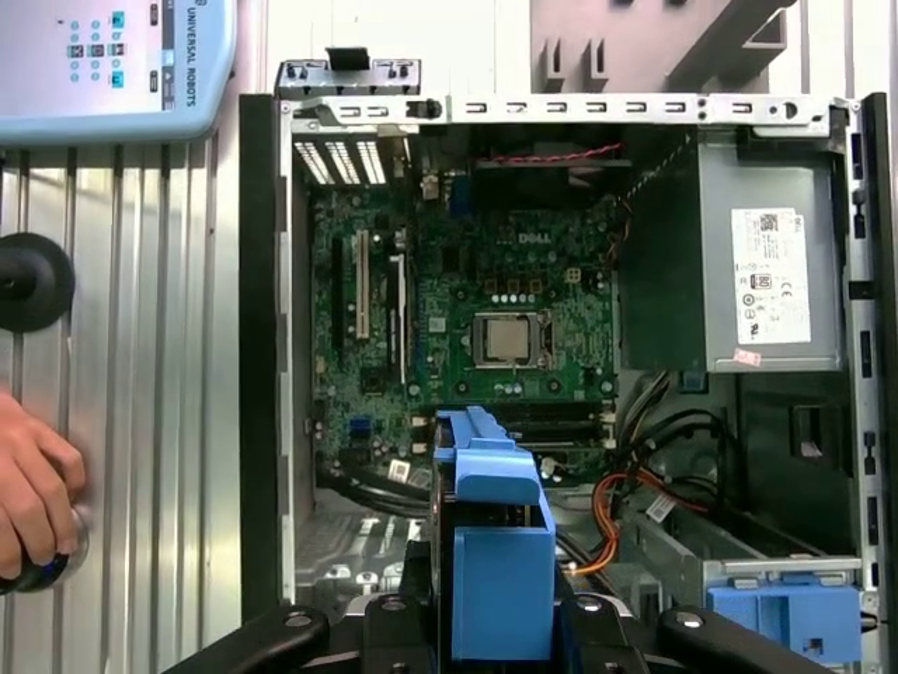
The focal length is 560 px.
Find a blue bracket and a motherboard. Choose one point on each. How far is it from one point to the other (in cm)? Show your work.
Blue bracket: pixel (503, 565), depth ~ 11.1 cm
Motherboard: pixel (451, 305), depth ~ 45.1 cm
Difference across the image ~ 7.6 cm
Depth difference = 45.1 - 11.1 = 34.0 cm
Distance = sqrt(difference across the image**2 + depth difference**2) = sqrt(7.6**2 + 34.0**2) = 34.8 cm
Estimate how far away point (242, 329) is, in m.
0.291
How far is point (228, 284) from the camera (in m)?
0.466
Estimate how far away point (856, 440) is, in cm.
30.3
